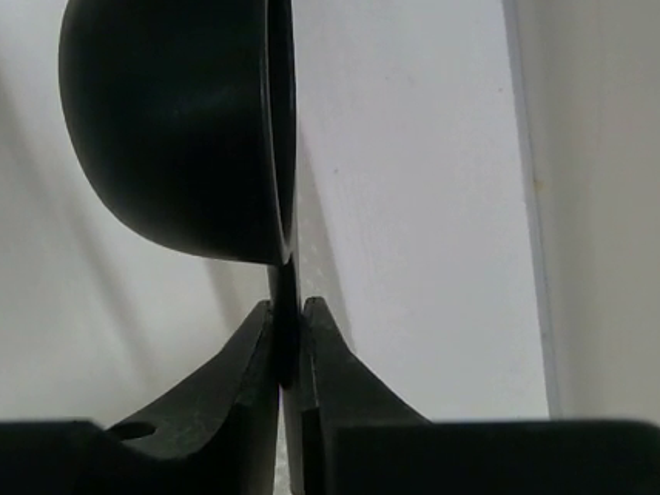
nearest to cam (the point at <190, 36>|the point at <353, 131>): the point at <190, 36>
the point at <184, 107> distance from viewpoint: 92 millimetres
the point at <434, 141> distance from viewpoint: 357 millimetres
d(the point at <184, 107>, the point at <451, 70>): 291 millimetres
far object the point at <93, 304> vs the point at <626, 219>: the point at <626, 219>
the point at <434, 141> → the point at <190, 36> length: 281 millimetres
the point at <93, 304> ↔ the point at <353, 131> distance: 156 millimetres
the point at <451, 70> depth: 355 millimetres
